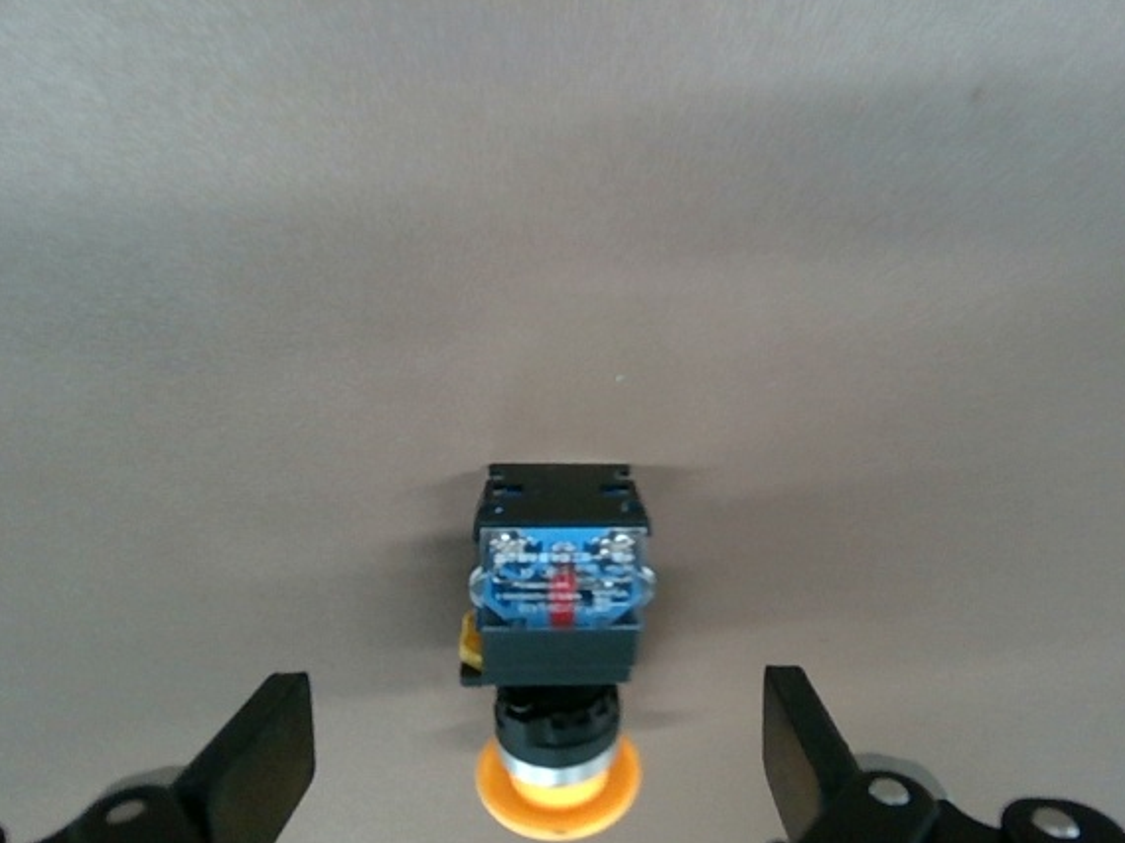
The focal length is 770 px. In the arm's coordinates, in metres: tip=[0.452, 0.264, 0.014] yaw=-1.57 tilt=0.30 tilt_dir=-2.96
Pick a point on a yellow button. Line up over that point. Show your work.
Yellow button: at (555, 597)
Going straight down, the gripper lands at: (542, 686)
Gap right in the picture: about 0.004 m
Gap up in the picture: about 0.028 m
Picture right, in the arm's axes = (cos(yaw), sin(yaw)) = (cos(-1.57), sin(-1.57)) = (0.001, -1.000)
Picture up, in the arm's axes = (-sin(yaw), cos(yaw)) = (1.000, 0.001)
Move = gap right * picture right + gap up * picture up = 0.004 * (0.001, -1.000) + 0.028 * (1.000, 0.001) = (0.028, -0.004) m
New position = tip + move = (0.452, 0.264) + (0.028, -0.004) = (0.480, 0.260) m
Length of the move = sqrt(0.028^2 + (-0.004)^2) = 0.028 m
Lined up before moving (within 0.02 m)? 0.028 >= 0.02, so no
